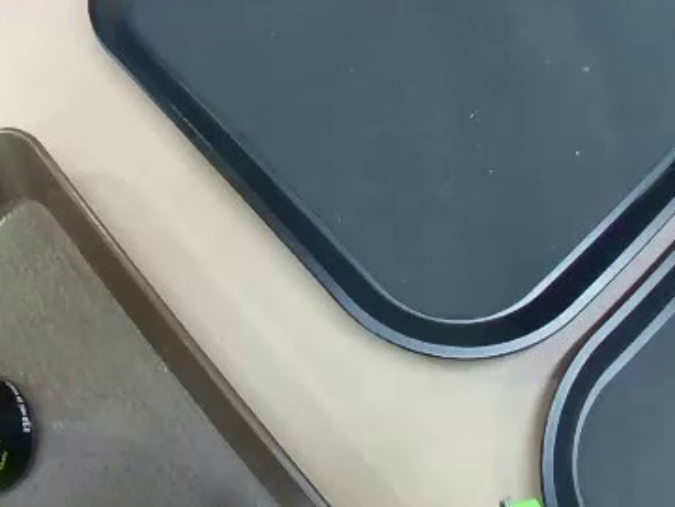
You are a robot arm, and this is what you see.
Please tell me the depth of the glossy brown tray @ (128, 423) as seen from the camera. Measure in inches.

9.5in.

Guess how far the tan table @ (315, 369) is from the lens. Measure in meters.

0.243m.

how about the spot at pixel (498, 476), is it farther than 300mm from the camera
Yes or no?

No.

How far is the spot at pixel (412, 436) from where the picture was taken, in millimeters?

235mm.

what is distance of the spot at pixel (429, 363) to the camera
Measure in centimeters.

24.0cm.

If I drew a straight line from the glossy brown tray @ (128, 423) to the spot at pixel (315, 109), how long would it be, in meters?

0.141m.

